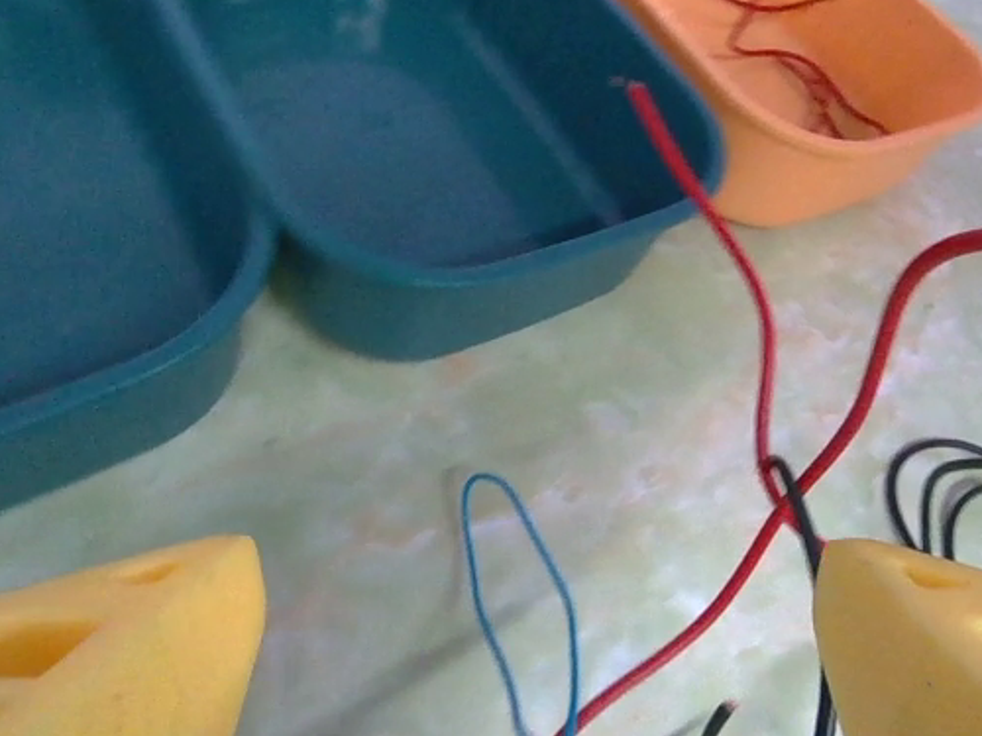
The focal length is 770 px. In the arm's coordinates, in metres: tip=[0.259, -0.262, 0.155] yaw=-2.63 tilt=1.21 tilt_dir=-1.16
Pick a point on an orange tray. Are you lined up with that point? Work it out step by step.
Orange tray: at (924, 53)
Spot straight below the gripper: (400, 729)
Offset right in the picture ≈ 0.214 m
Offset up in the picture ≈ 0.297 m
Picture right, in the arm's axes = (cos(yaw), sin(yaw)) = (cos(-2.63), sin(-2.63)) = (-0.872, -0.490)
Picture up, in the arm's axes = (-sin(yaw), cos(yaw)) = (0.490, -0.872)
Move = offset right × picture right + offset up × picture up = 0.214 × (-0.872, -0.490) + 0.297 × (0.490, -0.872) = (-0.041, -0.364) m
Goal = tip + move = (0.259, -0.262) + (-0.041, -0.364) = (0.218, -0.626) m
Distance to move = √((-0.041)² + (-0.364)²) = 0.366 m
Lined up (within 0.02 m)? 0.366 ≥ 0.02, so no
